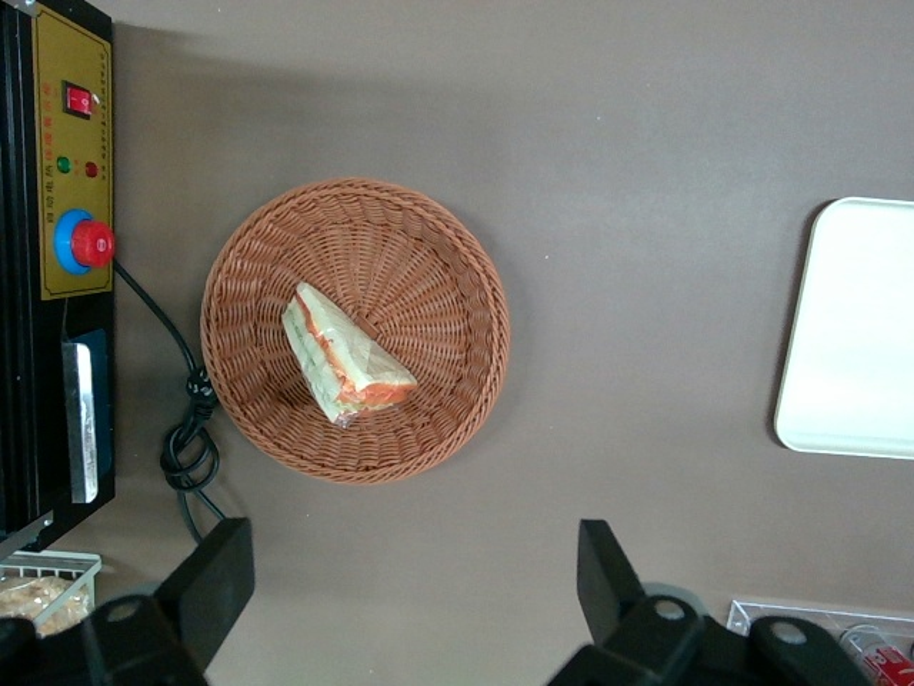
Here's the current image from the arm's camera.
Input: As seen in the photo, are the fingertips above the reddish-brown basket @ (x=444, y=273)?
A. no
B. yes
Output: A
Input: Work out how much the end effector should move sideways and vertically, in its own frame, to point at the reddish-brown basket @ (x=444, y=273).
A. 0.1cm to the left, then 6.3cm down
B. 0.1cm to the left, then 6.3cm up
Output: B
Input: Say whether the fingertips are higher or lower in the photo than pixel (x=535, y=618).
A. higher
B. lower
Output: A
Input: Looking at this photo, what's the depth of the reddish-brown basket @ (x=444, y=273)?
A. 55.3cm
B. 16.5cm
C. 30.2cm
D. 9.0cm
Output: A
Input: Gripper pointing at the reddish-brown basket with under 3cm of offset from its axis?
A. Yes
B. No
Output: B
